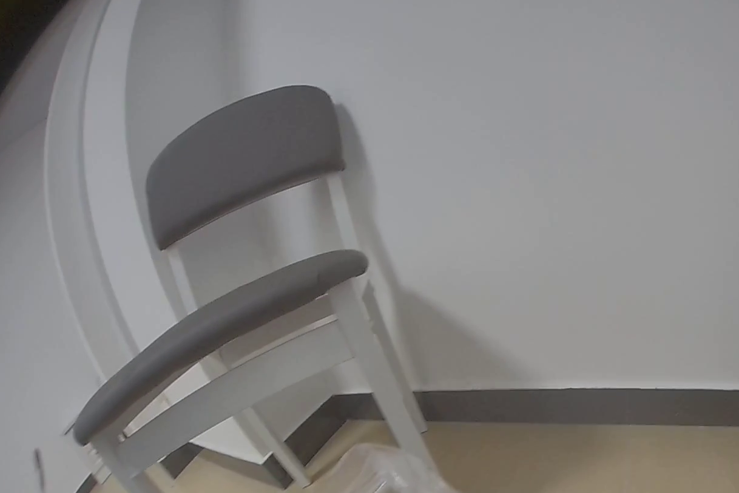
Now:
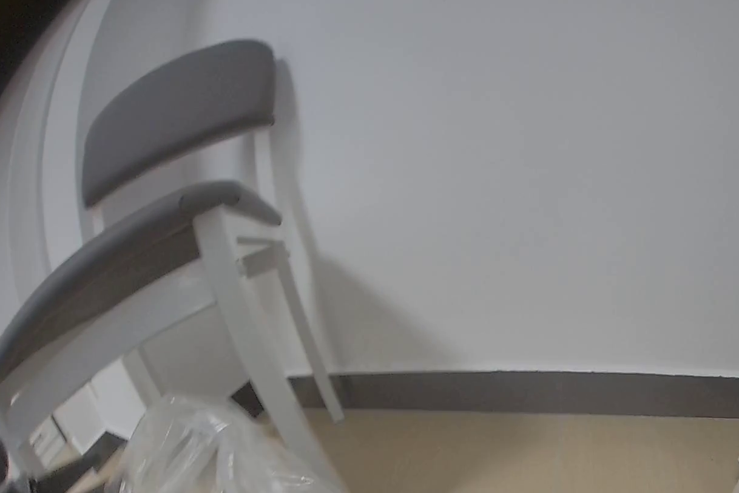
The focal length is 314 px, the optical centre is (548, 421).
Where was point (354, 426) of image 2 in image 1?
[438, 436]
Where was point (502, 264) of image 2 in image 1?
[574, 295]
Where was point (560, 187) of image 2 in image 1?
[625, 226]
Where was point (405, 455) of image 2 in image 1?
[489, 464]
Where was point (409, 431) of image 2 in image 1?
[489, 442]
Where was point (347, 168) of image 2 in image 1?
[424, 210]
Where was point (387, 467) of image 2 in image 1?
[474, 475]
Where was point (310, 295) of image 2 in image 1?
[394, 323]
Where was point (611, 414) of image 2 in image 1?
[672, 425]
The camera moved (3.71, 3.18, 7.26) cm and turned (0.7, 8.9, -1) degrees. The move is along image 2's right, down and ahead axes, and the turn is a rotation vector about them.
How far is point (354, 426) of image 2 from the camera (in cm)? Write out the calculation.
Match in image 1: (438, 436)
Lens distortion: too large to triangulate
Estimated depth ≈ 60.1 cm
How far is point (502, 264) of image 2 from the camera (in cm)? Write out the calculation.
Match in image 1: (574, 295)
Lens distortion: too large to triangulate
Estimated depth ≈ 45.4 cm
